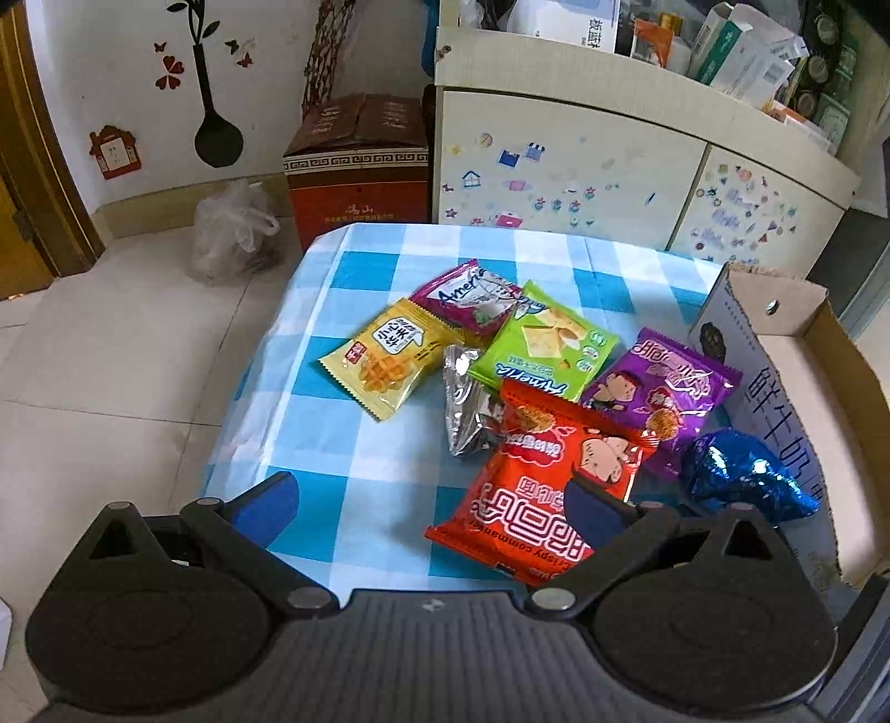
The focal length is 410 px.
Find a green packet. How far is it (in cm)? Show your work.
Position in the image: (548, 347)
Edge pixels: (501, 328), (588, 384)
Apparent size = sqrt((588 - 501)^2 + (384 - 328)^2) = 103 px
True size: about 6.0 cm
Depth = focal length * true size / apparent size = 410 * 6.0 / 103 = 23.9 cm
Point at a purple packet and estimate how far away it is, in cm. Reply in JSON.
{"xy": [662, 387], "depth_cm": 23.5}
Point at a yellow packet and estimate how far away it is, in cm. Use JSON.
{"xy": [381, 365], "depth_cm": 27.7}
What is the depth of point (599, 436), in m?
0.195
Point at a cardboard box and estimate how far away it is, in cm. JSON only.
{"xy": [356, 162], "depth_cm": 50.1}
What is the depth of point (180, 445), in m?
0.534
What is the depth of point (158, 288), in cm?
73.6
